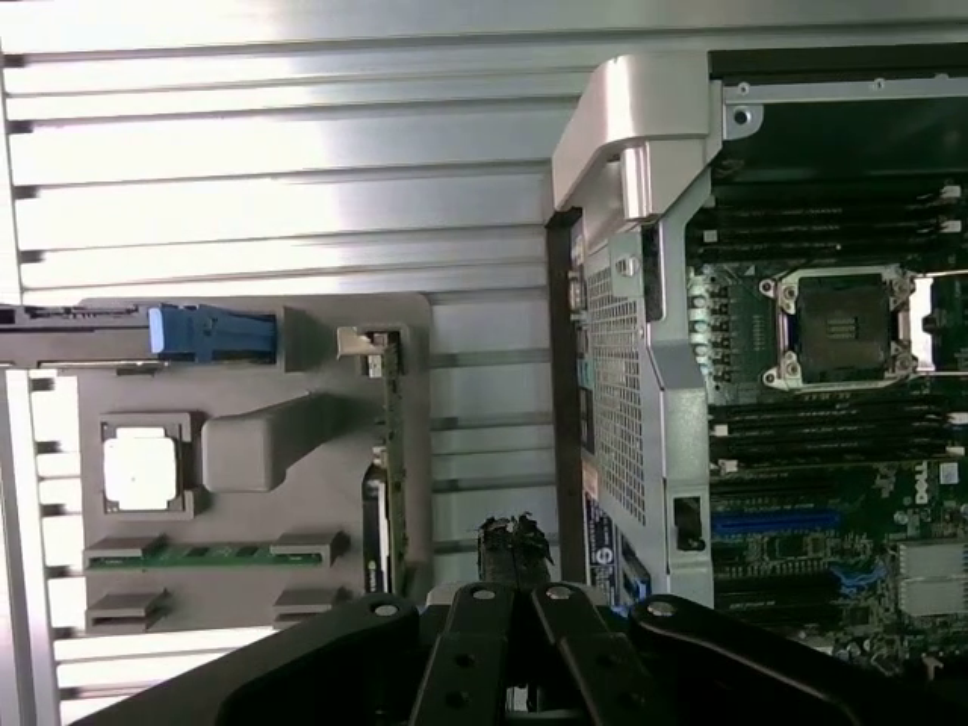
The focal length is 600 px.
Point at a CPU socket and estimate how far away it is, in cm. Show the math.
Pixel: (841, 316)
Edge pixels: (776, 330), (909, 326)
Apparent size = √((909 − 776)² + (330 − 326)²) = 133 px
Physical size ≈ 8.2 cm
Distance from the camera = focal length × physical size ÷ apparent size = 600 × 8.2 ÷ 133 = 37.0 cm
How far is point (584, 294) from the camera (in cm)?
33.1
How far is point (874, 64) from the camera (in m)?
0.211
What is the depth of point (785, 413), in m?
0.365
